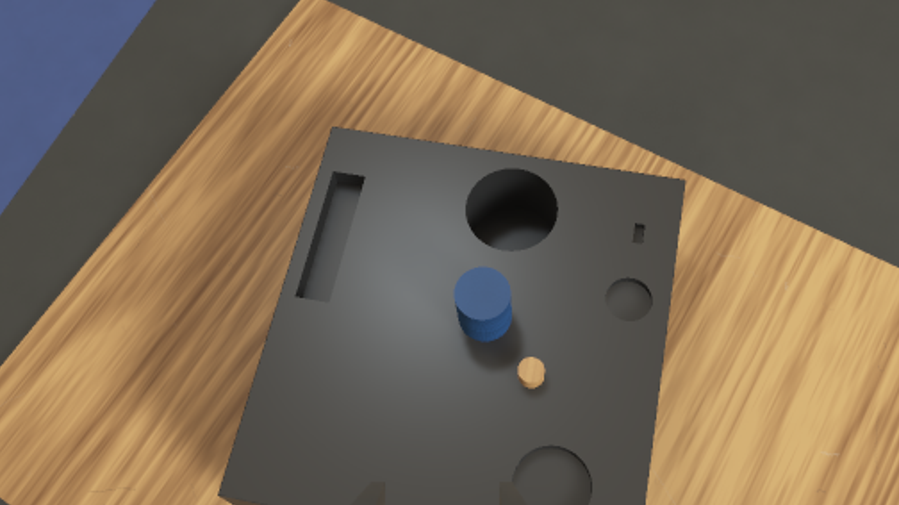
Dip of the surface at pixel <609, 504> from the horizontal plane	0°
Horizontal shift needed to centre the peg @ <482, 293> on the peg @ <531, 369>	3.2 cm
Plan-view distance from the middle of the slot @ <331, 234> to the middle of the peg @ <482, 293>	7.8 cm
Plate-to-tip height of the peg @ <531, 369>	0.7 cm
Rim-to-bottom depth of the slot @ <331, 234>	1.1 cm
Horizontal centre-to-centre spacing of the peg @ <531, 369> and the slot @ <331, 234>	10.8 cm
